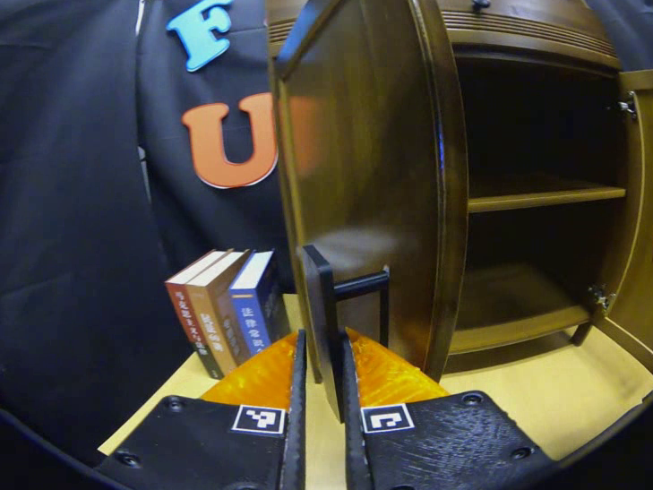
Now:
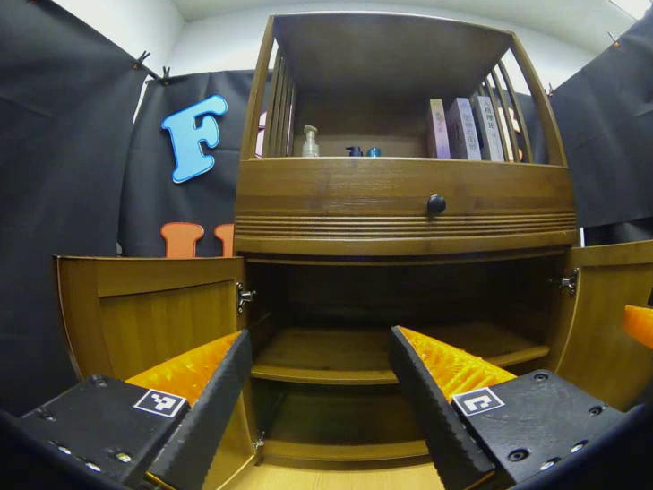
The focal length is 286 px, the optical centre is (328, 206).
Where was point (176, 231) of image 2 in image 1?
[199, 116]
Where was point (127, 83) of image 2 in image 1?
[123, 4]
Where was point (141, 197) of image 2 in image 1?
[156, 95]
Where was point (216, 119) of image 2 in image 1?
[224, 8]
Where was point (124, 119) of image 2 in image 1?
[126, 33]
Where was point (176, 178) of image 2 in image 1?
[190, 67]
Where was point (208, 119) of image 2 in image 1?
[215, 10]
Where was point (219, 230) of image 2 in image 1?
[243, 103]
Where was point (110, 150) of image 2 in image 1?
[118, 59]
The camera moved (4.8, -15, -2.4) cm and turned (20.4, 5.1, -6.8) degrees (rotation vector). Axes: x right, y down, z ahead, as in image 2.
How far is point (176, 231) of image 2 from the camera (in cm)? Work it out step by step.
In image 1: (199, 116)
Lens distortion: too large to triangulate
Depth by eye: about 75.8 cm
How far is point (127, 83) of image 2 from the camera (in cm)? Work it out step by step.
In image 1: (123, 4)
Lens distortion: too large to triangulate
Depth by eye: about 71.4 cm
